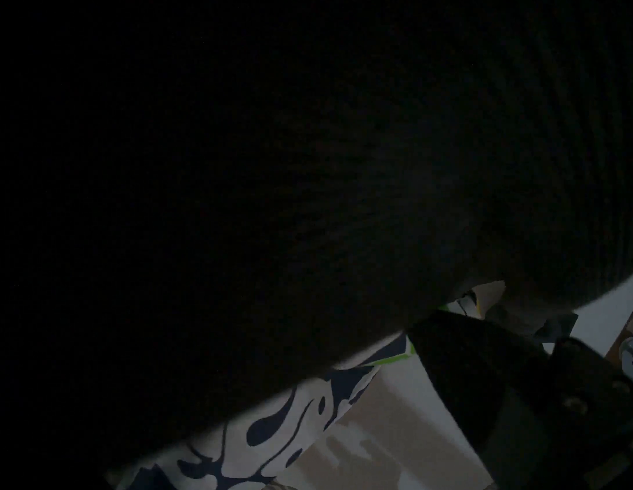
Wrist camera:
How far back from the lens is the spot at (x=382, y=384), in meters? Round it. Around 0.61 meters.
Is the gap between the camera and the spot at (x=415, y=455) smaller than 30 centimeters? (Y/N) N
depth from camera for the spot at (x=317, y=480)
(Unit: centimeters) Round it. Depth: 67 centimeters.
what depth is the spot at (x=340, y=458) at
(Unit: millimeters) Approximately 640 millimeters.
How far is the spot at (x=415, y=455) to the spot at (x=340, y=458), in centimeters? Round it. approx 20 centimeters
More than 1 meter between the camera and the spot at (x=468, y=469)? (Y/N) N
